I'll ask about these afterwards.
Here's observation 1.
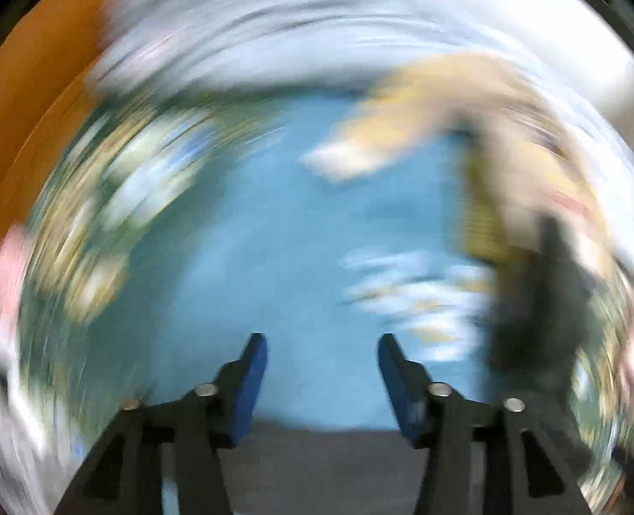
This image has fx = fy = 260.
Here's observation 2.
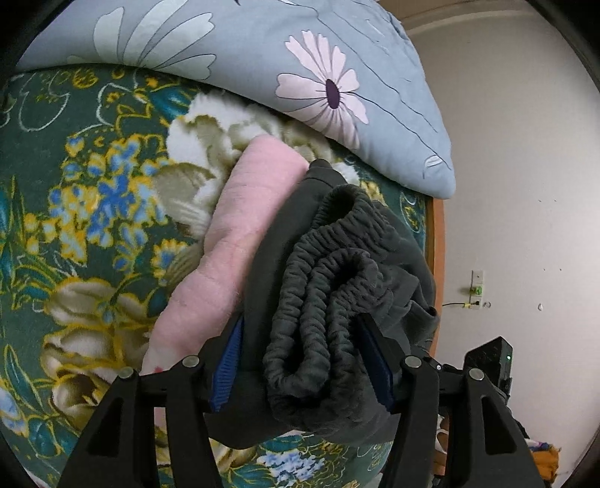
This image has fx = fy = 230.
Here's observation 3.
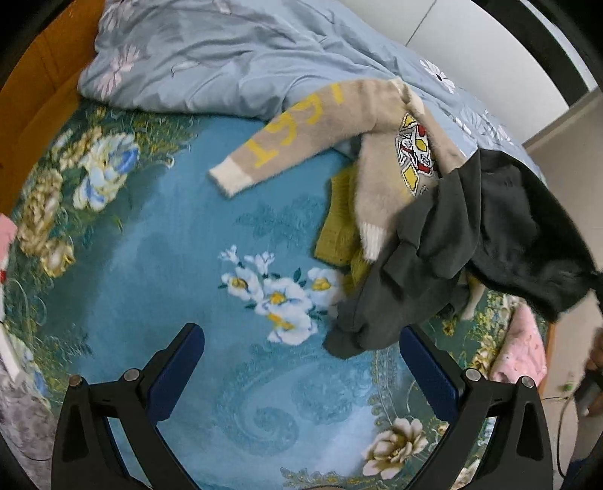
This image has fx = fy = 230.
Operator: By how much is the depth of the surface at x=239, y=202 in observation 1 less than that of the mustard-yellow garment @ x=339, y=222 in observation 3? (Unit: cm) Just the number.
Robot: 6.1
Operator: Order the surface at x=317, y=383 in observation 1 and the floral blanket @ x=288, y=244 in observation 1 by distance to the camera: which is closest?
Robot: surface at x=317, y=383 in observation 1
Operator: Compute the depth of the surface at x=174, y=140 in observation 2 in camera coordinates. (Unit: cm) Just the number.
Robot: 15.4
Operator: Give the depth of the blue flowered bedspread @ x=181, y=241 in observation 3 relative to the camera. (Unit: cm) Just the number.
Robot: 33.9
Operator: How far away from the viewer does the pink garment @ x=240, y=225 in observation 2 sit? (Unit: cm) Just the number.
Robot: 13.7
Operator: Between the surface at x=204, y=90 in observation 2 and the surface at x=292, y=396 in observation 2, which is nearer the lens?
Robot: surface at x=292, y=396 in observation 2
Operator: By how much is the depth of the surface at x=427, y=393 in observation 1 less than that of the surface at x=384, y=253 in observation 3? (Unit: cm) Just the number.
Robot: 25.9
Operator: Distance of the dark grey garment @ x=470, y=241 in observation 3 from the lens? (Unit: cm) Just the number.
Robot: 28.4
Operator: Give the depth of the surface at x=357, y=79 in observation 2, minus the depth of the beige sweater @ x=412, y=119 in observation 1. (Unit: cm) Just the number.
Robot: -13.6
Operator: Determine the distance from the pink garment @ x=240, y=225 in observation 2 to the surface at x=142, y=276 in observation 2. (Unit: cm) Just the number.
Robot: 8.8
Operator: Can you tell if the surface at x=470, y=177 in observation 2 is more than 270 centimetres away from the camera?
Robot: no
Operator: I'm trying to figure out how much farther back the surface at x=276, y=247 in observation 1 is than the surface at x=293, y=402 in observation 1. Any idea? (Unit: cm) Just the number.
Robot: 5.4
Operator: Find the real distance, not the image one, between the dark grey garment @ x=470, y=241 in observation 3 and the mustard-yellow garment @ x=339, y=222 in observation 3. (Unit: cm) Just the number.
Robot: 21.9
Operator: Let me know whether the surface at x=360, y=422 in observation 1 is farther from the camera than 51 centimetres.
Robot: no
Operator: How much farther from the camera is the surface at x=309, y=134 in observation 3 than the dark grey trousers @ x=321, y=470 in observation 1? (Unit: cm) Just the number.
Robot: 19.6
